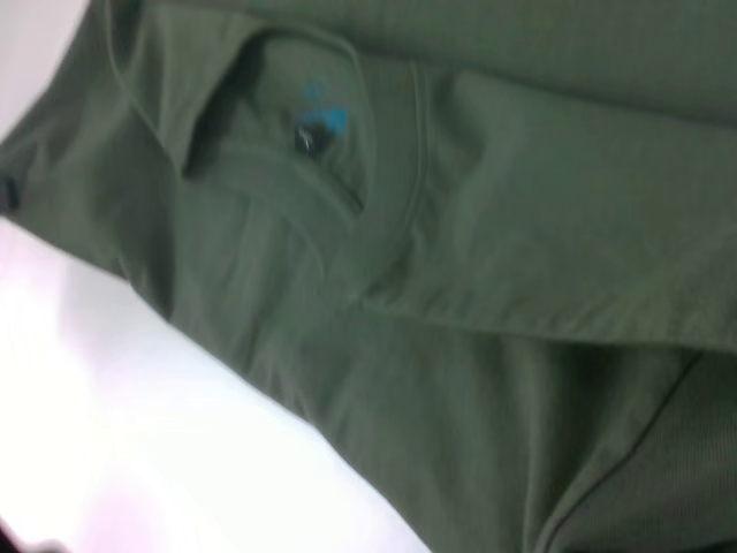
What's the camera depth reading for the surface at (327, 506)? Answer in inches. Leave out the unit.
11.8

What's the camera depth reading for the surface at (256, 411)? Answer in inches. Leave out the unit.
13.4

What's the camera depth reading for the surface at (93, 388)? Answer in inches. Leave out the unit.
17.8

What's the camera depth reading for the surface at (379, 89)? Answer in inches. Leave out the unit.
11.9

